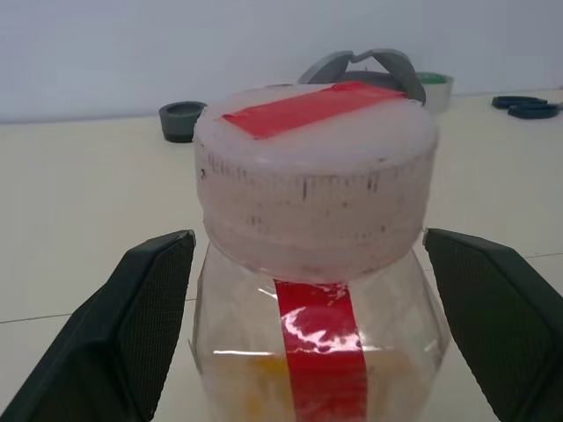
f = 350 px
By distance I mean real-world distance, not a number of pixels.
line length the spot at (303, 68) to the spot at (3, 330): 46.2 cm
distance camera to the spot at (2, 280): 24.2 cm
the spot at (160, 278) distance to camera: 7.4 cm
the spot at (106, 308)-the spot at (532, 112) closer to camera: the spot at (106, 308)
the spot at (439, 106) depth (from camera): 51.4 cm
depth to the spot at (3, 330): 20.9 cm
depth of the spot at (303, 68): 50.9 cm
